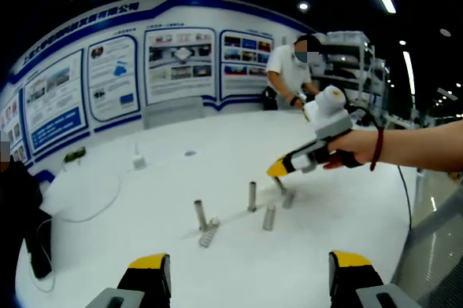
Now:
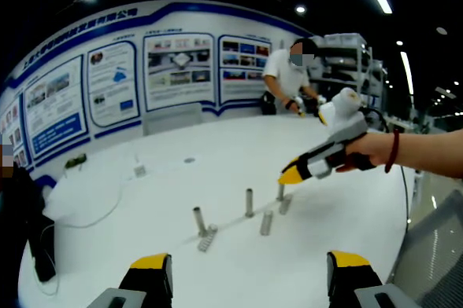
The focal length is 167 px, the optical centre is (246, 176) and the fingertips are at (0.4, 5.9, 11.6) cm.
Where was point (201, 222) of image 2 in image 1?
[203, 216]
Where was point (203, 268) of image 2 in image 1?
[205, 263]
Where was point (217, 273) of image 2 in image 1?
[219, 270]
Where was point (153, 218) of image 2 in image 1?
[153, 211]
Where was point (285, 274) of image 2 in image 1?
[288, 271]
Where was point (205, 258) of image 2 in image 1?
[206, 253]
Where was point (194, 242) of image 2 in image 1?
[195, 236]
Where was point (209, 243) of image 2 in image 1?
[211, 239]
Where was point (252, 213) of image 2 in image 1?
[255, 207]
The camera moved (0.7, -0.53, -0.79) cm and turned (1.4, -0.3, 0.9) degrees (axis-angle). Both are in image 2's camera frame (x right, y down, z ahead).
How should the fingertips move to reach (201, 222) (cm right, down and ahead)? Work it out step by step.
Same point in image 1: (203, 216)
Lens distortion: small
With the camera's turn undone = (203, 216) rotated by (-1.4, 0.3, -0.9) degrees = (204, 221)
Parallax in x = 204 - 201 = 3 px, too small to triangulate
Depth by eye ≈ 25.2 cm
Right of the camera ≈ -7.1 cm
Down from the camera ≈ 7.3 cm
Offset = (right, down, depth) - fingertips = (-7.1, 7.3, 25.2) - (0.4, 5.9, 11.6) = (-7.5, 1.4, 13.6) cm
Between the fingers? no
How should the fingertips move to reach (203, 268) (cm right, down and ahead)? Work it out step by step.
Same point in image 1: (205, 263)
Lens distortion: too large to triangulate
Depth by eye ≈ 21.1 cm
Right of the camera ≈ -6.3 cm
Down from the camera ≈ 13.3 cm
Offset = (right, down, depth) - fingertips = (-6.3, 13.3, 21.1) - (0.4, 5.9, 11.6) = (-6.7, 7.4, 9.5) cm
Between the fingers? no
